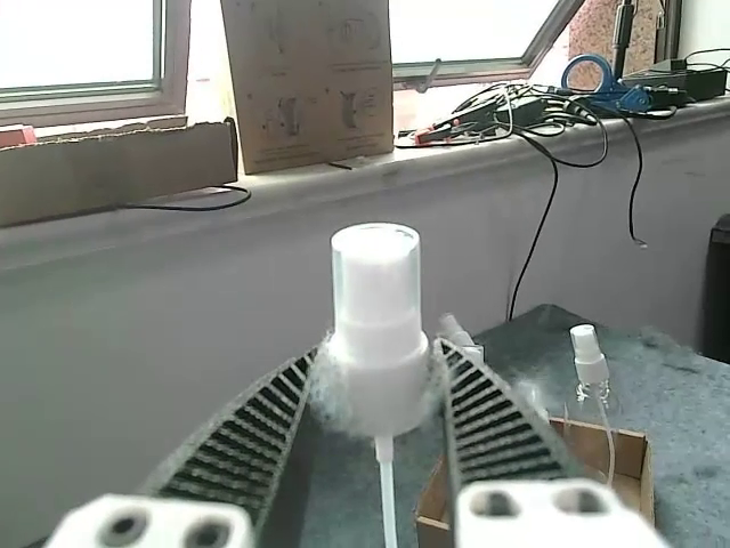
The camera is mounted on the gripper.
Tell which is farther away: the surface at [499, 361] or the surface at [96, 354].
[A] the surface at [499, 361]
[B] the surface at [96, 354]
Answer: [A]
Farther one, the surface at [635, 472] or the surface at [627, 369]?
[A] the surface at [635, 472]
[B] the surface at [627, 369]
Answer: [B]
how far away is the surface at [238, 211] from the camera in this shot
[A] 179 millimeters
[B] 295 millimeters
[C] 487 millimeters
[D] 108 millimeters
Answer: [C]
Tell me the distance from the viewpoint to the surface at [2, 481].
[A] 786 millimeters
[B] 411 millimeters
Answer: [B]
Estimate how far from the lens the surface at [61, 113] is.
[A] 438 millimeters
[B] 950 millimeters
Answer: [B]
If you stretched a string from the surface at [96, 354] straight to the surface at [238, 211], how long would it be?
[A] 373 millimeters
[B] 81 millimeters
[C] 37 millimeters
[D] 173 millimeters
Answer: [D]
